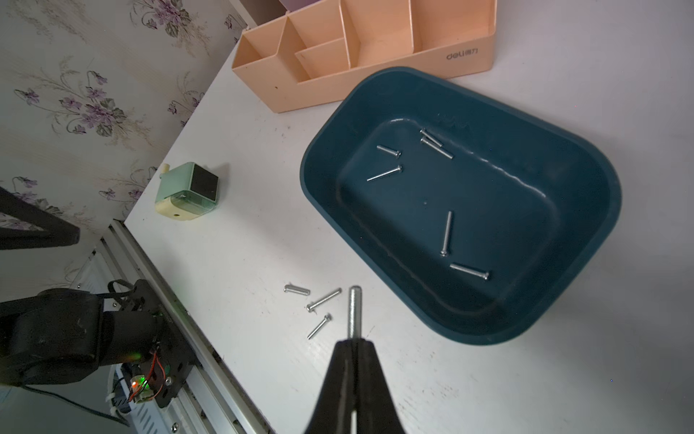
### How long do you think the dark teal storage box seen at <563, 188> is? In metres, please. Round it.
0.25

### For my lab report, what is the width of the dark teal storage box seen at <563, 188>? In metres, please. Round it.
0.17

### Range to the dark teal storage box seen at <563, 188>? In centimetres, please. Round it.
21

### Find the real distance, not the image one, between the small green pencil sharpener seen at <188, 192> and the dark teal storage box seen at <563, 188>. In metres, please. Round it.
0.45

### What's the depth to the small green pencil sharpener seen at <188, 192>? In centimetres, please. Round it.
37

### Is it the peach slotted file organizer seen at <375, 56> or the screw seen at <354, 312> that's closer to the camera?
screw

